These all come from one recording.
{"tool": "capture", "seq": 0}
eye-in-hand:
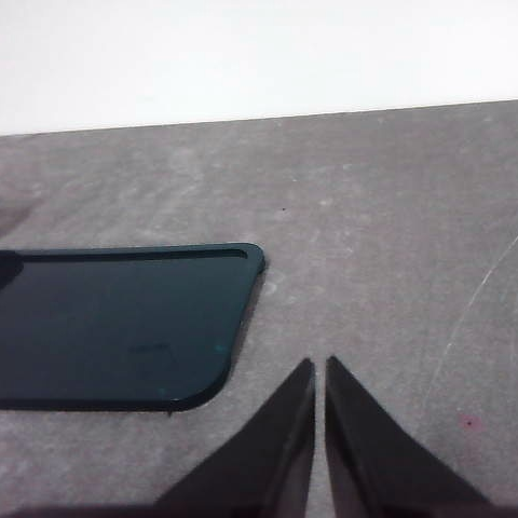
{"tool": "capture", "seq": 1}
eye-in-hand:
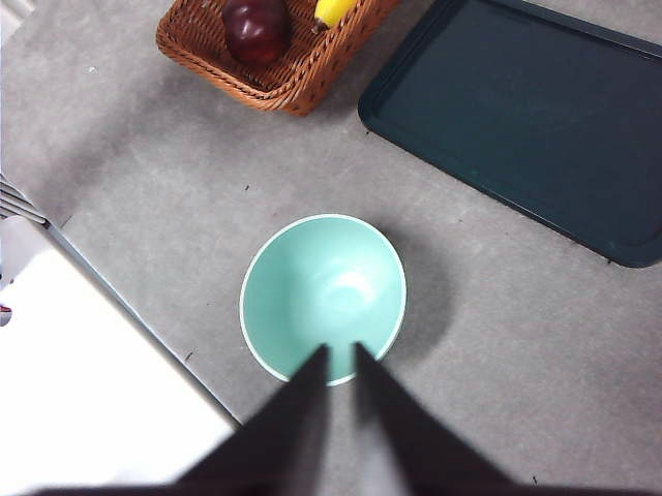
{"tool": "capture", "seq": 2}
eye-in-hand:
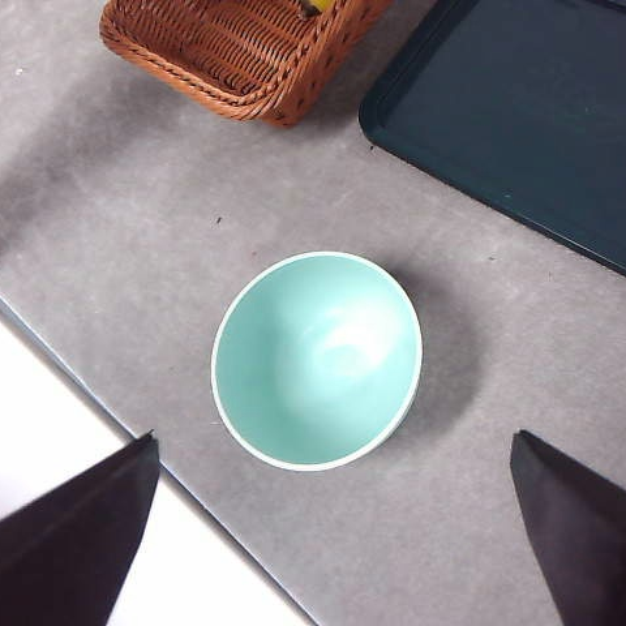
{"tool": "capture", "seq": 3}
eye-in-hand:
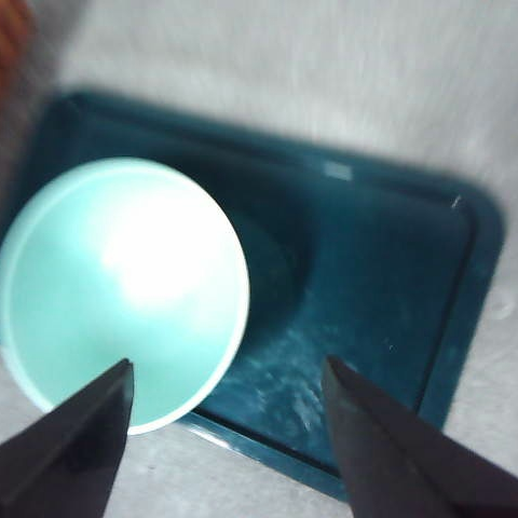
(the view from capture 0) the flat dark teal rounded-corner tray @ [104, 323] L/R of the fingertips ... Left
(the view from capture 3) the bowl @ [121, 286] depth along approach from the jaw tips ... 14.3 cm
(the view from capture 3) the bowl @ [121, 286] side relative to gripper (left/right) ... Left
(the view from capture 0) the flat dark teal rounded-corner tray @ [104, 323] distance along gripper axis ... 19.3 cm
